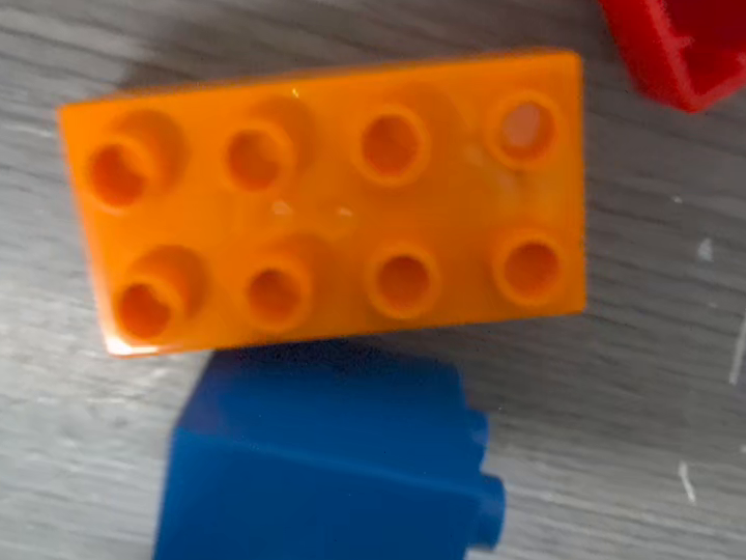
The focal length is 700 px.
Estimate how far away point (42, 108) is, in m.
0.099
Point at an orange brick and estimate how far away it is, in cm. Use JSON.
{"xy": [355, 199], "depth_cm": 8.3}
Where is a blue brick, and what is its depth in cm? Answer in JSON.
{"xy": [335, 497], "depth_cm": 8.0}
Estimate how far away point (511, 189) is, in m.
0.084
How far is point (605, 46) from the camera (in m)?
0.098
